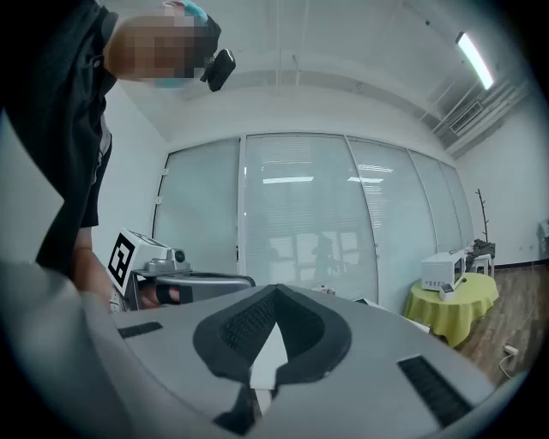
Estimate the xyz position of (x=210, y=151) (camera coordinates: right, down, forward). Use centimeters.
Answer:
(-65.4, -67.5, 114.5)

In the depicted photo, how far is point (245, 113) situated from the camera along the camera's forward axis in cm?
125.8

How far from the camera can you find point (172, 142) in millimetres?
1193

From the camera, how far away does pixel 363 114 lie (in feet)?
4.256

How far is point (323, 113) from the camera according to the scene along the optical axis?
1.263 meters

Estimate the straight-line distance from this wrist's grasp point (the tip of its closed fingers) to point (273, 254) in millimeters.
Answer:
849

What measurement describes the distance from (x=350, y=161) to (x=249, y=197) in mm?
1030

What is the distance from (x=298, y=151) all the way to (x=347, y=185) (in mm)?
557

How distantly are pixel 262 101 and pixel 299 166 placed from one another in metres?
1.116

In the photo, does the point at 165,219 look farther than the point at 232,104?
No

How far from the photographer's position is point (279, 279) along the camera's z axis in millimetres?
887

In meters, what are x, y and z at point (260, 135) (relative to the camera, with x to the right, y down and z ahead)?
(-0.154, -0.837, 1.186)

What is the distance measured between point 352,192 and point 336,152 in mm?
448

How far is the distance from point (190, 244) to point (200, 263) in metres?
0.176

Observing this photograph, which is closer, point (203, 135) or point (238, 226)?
point (238, 226)

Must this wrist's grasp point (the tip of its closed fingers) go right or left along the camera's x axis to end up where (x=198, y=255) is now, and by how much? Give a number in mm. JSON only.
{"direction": "left", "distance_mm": 597}

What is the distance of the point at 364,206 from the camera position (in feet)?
3.305

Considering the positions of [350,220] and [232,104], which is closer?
[350,220]

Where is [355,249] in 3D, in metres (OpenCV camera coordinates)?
(0.641, 0.248, 0.929)

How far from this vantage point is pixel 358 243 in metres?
0.937

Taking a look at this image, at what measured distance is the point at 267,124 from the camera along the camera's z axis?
1.203m

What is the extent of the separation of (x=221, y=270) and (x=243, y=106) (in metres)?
1.823

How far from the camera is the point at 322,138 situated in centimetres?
118.0

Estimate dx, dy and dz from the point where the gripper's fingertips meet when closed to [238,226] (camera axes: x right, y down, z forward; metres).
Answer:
(-0.268, 0.012, 0.845)

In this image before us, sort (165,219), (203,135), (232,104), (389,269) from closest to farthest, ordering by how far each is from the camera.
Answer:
(389,269), (165,219), (203,135), (232,104)

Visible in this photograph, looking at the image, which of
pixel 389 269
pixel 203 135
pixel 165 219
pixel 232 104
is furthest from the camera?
pixel 232 104

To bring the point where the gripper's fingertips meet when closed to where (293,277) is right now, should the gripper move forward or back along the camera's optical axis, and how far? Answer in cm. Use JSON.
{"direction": "forward", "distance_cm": 78.2}
